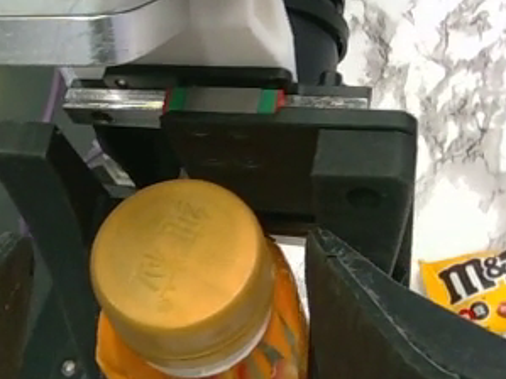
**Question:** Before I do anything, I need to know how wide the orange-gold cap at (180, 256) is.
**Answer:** About 3.8cm.

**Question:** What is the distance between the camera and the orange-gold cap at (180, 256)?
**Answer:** About 14.1cm.

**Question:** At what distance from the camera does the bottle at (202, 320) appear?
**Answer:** About 13.2cm.

